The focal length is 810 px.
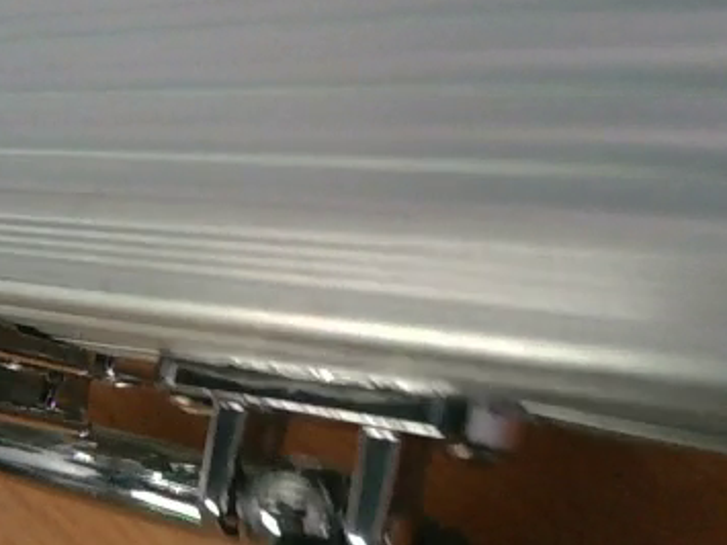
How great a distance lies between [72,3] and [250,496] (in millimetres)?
53

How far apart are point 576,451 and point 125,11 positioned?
7.3cm

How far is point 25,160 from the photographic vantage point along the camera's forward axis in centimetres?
6.3

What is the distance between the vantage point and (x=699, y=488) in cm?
9.4

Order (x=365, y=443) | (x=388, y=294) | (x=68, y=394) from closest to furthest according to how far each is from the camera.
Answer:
(x=388, y=294)
(x=365, y=443)
(x=68, y=394)

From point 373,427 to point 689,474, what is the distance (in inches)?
1.73

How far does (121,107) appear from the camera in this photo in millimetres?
60

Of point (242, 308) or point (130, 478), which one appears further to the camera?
point (130, 478)

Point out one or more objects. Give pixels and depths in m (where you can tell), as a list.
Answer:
- lid [320, 68]
- chrome latch [300, 498]: 0.084 m

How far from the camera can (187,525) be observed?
0.302ft

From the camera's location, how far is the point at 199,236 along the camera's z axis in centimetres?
5.5

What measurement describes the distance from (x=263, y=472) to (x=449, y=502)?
0.030 m

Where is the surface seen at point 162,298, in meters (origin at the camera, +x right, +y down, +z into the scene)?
(-0.014, 0.002, 0.056)

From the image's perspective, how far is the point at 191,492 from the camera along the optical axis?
0.092m

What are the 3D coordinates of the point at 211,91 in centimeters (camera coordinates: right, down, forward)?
(-1.1, -1.3, 5.7)

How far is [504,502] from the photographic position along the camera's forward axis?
10.3 cm

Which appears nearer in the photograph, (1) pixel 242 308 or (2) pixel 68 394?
(1) pixel 242 308

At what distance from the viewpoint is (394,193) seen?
50 mm
